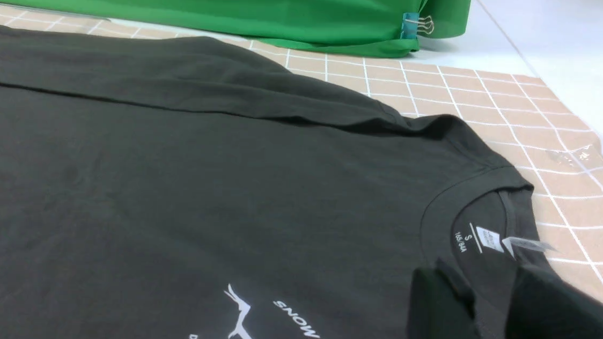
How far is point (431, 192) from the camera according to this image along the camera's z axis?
404 millimetres

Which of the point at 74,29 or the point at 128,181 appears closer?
the point at 128,181

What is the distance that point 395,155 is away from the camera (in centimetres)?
44.1

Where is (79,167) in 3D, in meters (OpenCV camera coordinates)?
(-0.170, -0.002, 0.375)

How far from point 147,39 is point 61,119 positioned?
20.5 cm

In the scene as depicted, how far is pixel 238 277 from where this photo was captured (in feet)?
1.000

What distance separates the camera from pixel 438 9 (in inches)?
25.37

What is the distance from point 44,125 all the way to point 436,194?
13.17 inches

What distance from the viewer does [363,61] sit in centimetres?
62.1

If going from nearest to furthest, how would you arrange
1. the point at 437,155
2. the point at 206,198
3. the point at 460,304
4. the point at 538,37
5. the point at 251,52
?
the point at 460,304, the point at 206,198, the point at 437,155, the point at 251,52, the point at 538,37

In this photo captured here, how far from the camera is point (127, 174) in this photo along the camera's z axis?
0.374 metres

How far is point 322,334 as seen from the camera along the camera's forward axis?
0.277 metres

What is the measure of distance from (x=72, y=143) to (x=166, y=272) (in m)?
0.166

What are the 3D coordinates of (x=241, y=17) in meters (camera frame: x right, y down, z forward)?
(-0.078, -0.196, 0.632)

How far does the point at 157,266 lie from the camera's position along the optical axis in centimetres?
30.4

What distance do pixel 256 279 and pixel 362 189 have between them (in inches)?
5.12

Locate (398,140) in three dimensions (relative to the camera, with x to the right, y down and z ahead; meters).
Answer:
(0.093, -0.028, 0.463)

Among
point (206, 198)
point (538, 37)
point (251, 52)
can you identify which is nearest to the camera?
point (206, 198)

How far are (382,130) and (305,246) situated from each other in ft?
0.606

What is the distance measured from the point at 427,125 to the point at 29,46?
430mm

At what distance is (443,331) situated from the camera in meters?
0.086

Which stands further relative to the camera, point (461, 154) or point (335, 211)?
point (461, 154)

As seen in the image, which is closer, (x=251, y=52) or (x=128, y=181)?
(x=128, y=181)
